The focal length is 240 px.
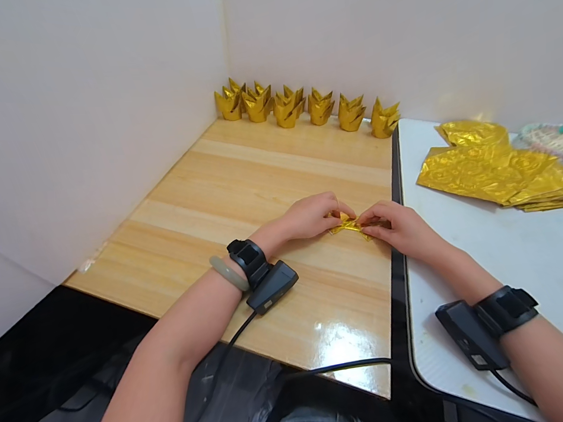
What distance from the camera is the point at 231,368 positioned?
0.880m

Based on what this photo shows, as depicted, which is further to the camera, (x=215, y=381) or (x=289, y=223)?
(x=215, y=381)

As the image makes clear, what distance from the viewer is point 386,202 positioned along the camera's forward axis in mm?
383

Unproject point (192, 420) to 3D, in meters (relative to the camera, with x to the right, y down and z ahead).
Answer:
(-0.294, 0.696, 0.791)

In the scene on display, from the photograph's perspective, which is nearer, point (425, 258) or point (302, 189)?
point (425, 258)

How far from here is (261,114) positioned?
0.628 m

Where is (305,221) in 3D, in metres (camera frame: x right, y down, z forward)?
(0.036, 0.016, 0.355)

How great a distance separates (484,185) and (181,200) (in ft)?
1.866

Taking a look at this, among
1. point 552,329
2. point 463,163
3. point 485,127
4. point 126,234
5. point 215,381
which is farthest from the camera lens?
point 215,381

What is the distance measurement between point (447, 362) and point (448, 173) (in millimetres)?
350

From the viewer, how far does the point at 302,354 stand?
0.952ft

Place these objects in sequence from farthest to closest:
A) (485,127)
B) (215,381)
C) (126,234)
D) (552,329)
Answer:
(215,381) → (485,127) → (126,234) → (552,329)

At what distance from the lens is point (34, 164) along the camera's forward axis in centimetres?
33.7

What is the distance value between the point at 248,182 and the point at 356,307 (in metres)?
0.301

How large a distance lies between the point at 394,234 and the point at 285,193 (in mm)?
208

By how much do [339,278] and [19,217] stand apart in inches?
17.01

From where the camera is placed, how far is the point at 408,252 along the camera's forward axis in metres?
0.344

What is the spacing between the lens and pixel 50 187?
35.7 cm

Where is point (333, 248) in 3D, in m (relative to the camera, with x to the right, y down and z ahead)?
(0.083, 0.060, 0.385)

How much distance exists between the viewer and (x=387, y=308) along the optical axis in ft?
1.058

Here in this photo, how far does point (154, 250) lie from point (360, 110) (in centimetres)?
54.1

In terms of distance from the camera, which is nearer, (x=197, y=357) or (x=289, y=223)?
(x=197, y=357)

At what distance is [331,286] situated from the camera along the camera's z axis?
34.4 centimetres
